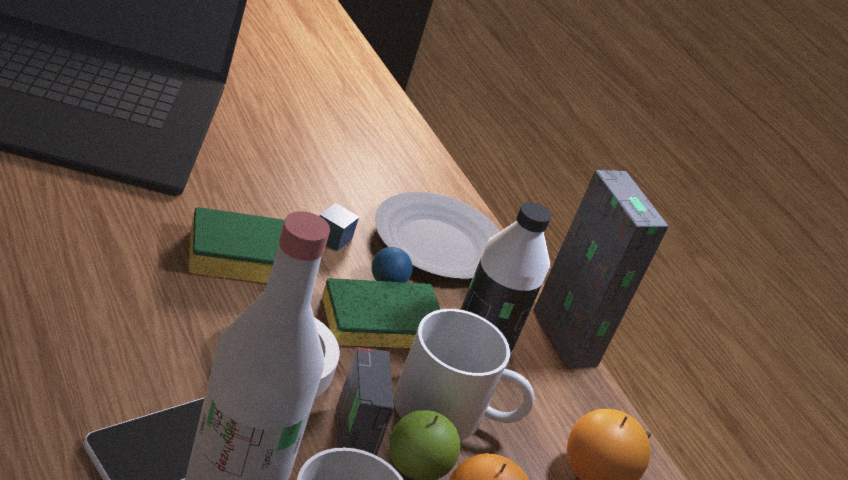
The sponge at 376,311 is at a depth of 114cm.
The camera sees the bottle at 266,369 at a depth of 78cm.
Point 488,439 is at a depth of 108cm.
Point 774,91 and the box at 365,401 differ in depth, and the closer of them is the box at 365,401.
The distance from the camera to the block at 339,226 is 122cm.
